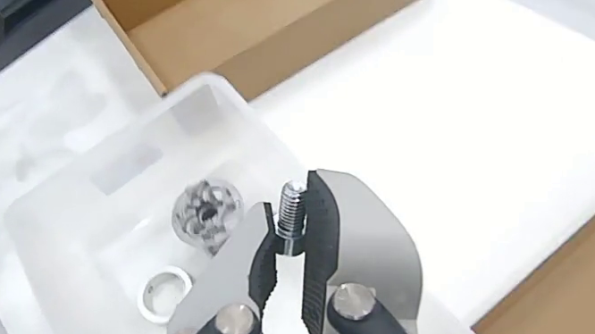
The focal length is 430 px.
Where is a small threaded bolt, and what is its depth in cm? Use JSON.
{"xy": [293, 214], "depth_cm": 11.4}
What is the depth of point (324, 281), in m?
0.095
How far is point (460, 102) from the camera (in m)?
0.400
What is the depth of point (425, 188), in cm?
36.3
